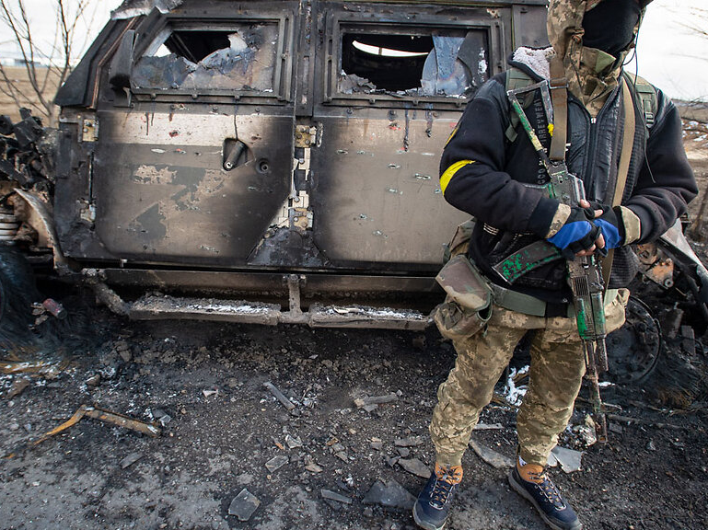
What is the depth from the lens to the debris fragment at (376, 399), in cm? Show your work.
Opposite edges: (354, 403), (398, 397)
Real span across the line of sight ≈ 25.5 cm
Apparent span = √((398 - 354)² + (403 - 397)²) = 44 px
Focal length ≈ 510 px
Distance = focal length · real span / apparent span = 510 · 25.5 / 44 = 295.6 cm
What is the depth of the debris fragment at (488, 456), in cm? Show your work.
Opposite edges: (469, 443), (513, 466)
Real span across the line of sight ≈ 24.3 cm
Apparent span = √((513 - 469)² + (466 - 443)²) = 50 px
Distance = focal length · real span / apparent span = 510 · 24.3 / 50 = 247.9 cm
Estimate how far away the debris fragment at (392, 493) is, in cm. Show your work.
Opposite edges: (364, 494), (414, 503)
Real span across the line of sight ≈ 21.9 cm
Apparent span = √((414 - 364)² + (503 - 494)²) = 51 px
Distance = focal length · real span / apparent span = 510 · 21.9 / 51 = 219.0 cm
